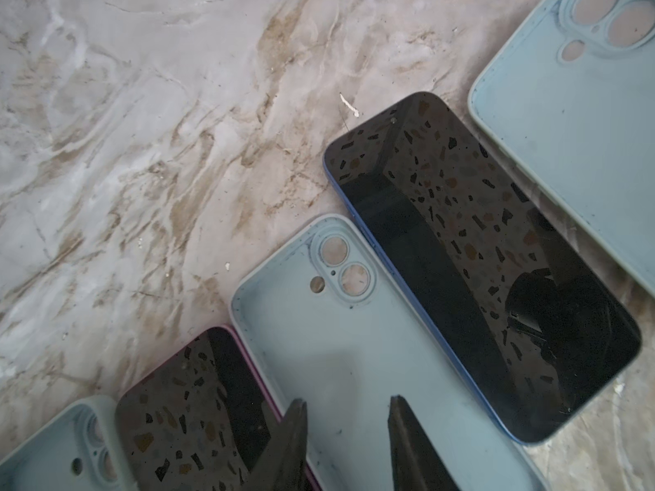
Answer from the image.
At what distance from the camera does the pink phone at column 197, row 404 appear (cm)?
The pink phone at column 197, row 404 sits about 13.2 centimetres away.
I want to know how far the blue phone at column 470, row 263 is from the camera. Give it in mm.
121 millimetres or so.
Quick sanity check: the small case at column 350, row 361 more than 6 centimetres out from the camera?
Yes.
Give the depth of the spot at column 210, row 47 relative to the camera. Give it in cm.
It's roughly 20.1 centimetres from the lens.
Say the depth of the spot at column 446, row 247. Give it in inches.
That's 4.9 inches.
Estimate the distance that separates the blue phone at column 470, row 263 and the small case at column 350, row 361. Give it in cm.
That's roughly 7.0 centimetres.
